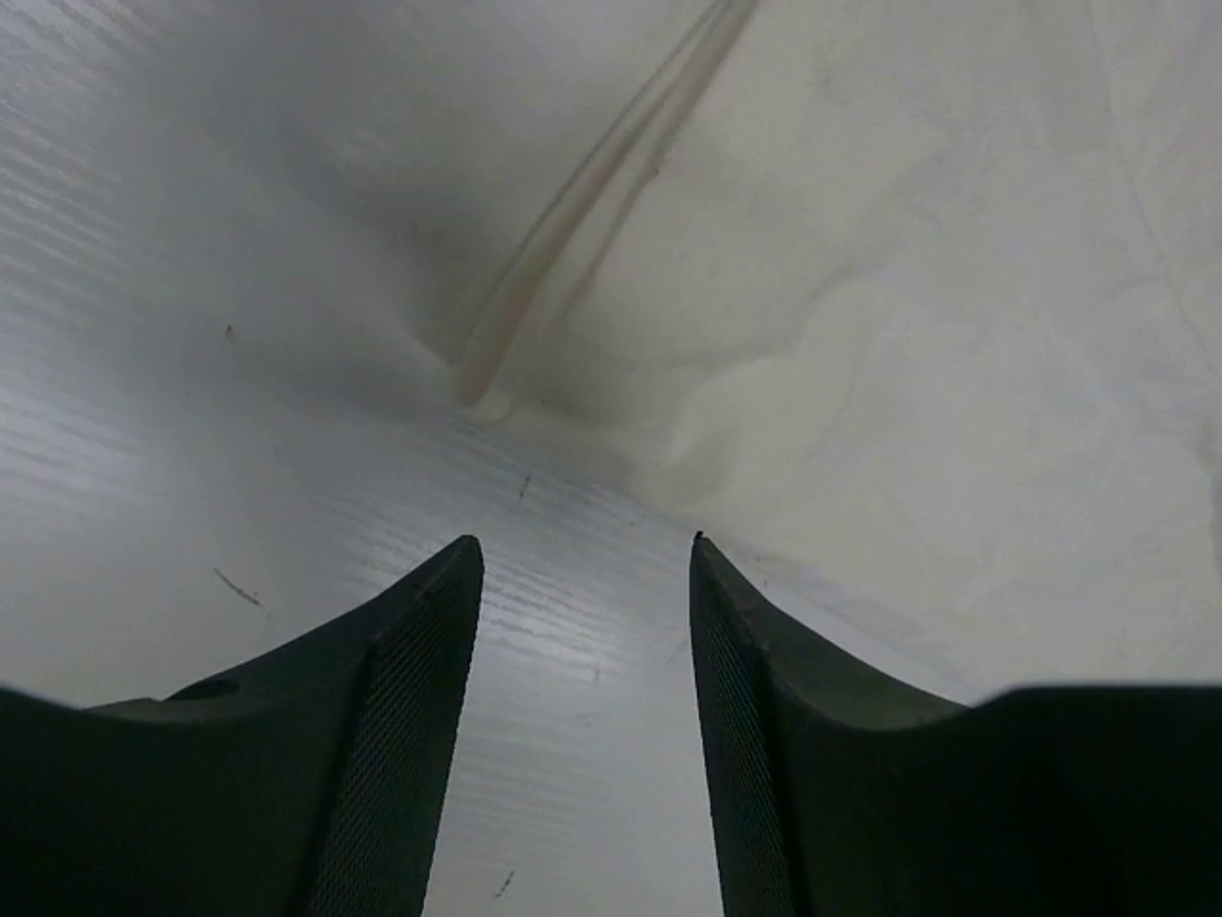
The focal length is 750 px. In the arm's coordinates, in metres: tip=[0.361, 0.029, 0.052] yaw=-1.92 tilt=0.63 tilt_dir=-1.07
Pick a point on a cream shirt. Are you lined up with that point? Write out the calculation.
Cream shirt: pixel (917, 383)
Where the gripper would land if lowered vertically: (514, 470)
Gap right in the picture ~ 0.127 m
Gap up in the picture ~ 0.006 m
Picture right, in the arm's axes = (cos(yaw), sin(yaw)) = (cos(-1.92), sin(-1.92)) = (-0.342, -0.940)
Picture up, in the arm's axes = (-sin(yaw), cos(yaw)) = (0.940, -0.342)
Move = gap right * picture right + gap up * picture up = 0.127 * (-0.342, -0.940) + 0.006 * (0.940, -0.342) = (-0.038, -0.121) m
Goal = tip + move = (0.361, 0.029) + (-0.038, -0.121) = (0.323, -0.092) m
Distance to move = sqrt((-0.038)**2 + (-0.121)**2) = 0.127 m
Lined up (within 0.02 m)? 0.127 >= 0.02, so no
